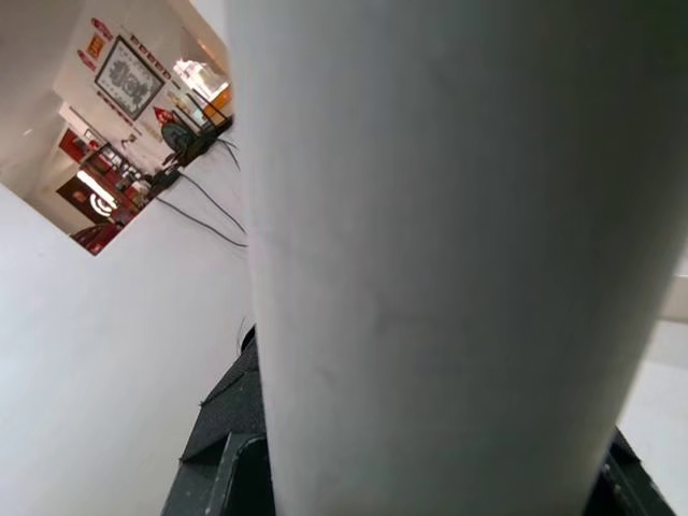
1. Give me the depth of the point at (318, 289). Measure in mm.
~69 millimeters.
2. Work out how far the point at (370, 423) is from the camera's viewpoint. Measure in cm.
~7.7 centimeters.
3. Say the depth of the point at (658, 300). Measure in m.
~0.063 meters.
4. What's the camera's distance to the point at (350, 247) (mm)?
~66 millimeters.
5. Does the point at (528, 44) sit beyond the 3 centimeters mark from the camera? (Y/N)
Y.
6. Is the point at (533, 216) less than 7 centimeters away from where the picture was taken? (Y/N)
Y.
